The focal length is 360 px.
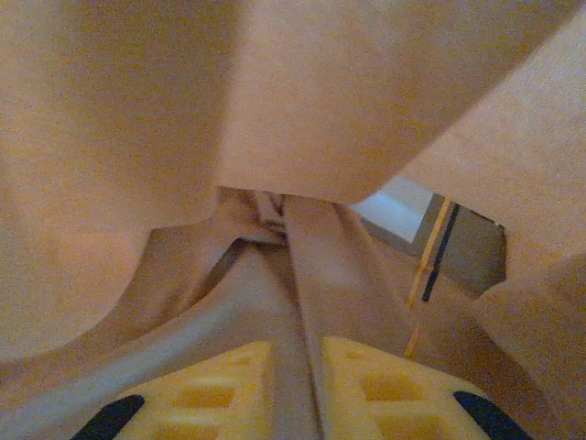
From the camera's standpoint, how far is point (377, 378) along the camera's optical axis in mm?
71

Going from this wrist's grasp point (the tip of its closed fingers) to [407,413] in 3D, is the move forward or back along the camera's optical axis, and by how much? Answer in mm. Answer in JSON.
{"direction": "back", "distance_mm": 35}

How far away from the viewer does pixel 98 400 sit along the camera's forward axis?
0.114 metres

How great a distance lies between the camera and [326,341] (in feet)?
0.290

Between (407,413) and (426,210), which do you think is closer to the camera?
(407,413)

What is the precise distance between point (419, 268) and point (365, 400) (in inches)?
4.35

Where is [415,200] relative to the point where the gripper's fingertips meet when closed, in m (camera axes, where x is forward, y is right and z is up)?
(0.096, 0.063, 0.046)

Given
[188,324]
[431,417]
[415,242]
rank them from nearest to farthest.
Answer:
[431,417] < [188,324] < [415,242]

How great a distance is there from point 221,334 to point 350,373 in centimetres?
7.3

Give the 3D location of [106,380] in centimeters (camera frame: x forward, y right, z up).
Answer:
(11.7, -6.2, -5.3)

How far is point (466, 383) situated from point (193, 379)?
0.173 feet

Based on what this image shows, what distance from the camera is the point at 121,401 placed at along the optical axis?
0.064m

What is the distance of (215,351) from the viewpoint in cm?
12.9

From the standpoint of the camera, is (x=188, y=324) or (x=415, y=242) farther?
(x=415, y=242)

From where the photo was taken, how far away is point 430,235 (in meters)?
0.176

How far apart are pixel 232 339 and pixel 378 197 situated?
0.337 feet

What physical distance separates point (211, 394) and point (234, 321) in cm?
6.4

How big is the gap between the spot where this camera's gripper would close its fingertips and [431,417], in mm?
41

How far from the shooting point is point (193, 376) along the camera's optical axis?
0.072 m

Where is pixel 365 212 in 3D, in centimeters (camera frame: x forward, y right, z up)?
(17.9, 3.6, 0.4)

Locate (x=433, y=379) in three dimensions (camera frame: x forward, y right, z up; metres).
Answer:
(0.068, 0.027, -0.030)

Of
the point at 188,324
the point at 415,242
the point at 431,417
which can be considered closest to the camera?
the point at 431,417

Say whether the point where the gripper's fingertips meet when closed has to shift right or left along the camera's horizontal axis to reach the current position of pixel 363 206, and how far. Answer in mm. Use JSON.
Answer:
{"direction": "right", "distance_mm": 34}

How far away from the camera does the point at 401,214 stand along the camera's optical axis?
0.182 metres

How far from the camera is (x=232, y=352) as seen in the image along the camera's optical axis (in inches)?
3.28

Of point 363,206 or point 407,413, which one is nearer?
point 407,413
